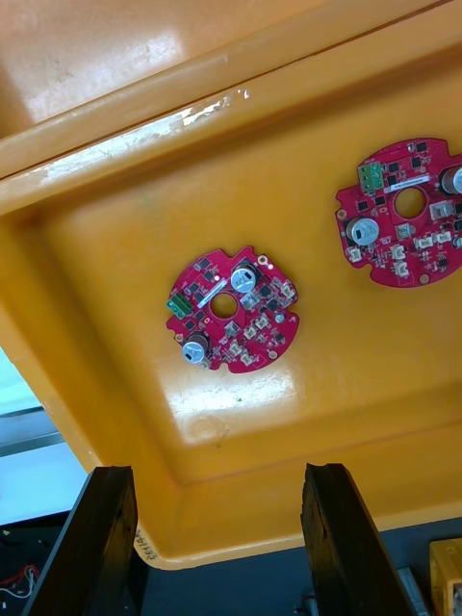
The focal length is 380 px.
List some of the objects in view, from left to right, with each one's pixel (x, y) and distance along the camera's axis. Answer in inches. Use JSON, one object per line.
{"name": "yellow plastic tray", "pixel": [104, 202], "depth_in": 9.8}
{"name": "red circuit board", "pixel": [263, 326], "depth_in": 10.3}
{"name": "red circuit board", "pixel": [426, 248], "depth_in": 9.4}

